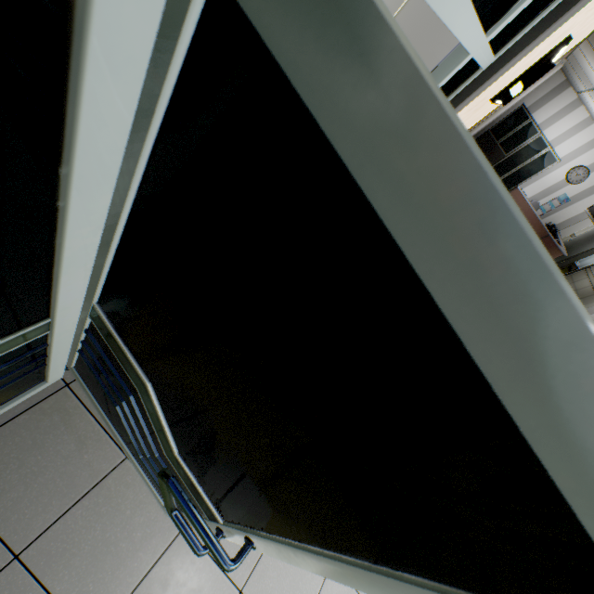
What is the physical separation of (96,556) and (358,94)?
205 cm

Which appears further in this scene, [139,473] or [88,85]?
[139,473]

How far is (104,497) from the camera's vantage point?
1489mm

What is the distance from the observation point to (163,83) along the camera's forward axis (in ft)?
1.32

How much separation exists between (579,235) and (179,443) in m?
21.2

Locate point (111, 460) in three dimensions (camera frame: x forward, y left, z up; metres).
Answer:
(1.56, 0.98, -0.86)

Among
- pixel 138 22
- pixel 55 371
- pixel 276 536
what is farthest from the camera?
pixel 55 371

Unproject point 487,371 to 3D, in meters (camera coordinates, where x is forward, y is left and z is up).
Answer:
(0.30, -0.19, -0.07)

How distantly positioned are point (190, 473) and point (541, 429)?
111cm

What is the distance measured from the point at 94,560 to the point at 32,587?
21cm

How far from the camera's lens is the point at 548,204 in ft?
34.6

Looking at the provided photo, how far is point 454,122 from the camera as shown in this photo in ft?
0.78

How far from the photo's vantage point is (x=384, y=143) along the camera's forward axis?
0.89ft

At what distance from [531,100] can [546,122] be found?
87 centimetres

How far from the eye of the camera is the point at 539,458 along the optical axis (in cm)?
30

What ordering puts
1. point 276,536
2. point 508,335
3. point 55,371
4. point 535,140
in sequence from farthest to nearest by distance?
point 535,140 > point 55,371 > point 276,536 > point 508,335

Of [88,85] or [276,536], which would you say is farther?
[276,536]

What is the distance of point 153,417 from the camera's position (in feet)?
3.41

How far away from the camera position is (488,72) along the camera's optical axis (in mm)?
1818

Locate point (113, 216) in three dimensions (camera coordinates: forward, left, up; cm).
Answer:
(63, 39, 17)

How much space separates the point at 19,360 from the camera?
98cm

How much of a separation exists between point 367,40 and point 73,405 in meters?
1.96
